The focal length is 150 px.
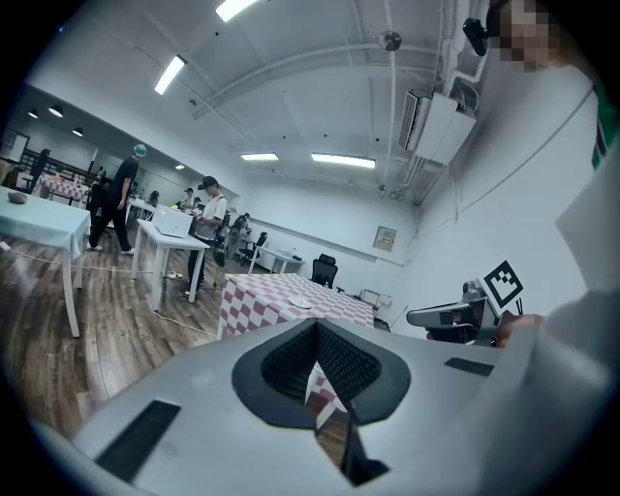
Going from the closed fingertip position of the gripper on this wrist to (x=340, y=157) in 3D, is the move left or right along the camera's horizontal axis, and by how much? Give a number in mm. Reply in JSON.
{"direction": "right", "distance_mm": 470}

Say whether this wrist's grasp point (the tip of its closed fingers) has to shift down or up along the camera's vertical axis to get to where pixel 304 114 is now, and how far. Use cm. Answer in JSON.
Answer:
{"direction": "up", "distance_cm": 250.6}

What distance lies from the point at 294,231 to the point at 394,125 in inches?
129.42

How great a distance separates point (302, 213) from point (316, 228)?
1.951 ft

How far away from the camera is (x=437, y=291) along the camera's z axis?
1472mm

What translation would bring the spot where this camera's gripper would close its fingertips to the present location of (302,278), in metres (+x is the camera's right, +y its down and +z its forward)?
(-0.126, 0.312, 1.573)

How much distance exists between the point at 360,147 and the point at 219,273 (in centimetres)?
385.2

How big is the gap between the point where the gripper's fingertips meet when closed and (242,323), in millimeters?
915

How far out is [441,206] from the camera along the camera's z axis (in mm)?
1932

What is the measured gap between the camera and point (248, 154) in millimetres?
3041

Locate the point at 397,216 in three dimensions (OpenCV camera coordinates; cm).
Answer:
(207.8, -75.7, 326.4)

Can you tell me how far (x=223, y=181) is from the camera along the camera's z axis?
3867 mm

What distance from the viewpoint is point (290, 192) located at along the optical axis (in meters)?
4.23

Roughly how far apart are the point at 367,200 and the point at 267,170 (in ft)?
10.63

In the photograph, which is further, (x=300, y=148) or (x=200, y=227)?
(x=300, y=148)

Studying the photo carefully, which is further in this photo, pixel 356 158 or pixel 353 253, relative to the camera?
pixel 353 253

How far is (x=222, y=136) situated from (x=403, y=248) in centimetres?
569.3

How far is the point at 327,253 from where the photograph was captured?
3721 millimetres

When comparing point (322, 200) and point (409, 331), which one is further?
point (322, 200)

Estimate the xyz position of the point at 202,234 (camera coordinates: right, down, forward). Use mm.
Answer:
(-1467, -166, 1686)

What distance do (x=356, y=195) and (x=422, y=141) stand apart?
2.29m

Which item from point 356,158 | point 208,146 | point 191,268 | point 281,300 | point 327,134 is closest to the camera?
point 281,300

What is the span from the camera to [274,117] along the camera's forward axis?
237.2cm

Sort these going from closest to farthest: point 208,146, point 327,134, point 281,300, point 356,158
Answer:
1. point 281,300
2. point 356,158
3. point 327,134
4. point 208,146

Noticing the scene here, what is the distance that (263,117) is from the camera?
2.41 metres

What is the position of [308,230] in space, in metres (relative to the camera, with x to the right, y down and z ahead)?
(-0.116, -0.464, 3.906)

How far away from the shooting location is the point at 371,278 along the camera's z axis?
3322mm
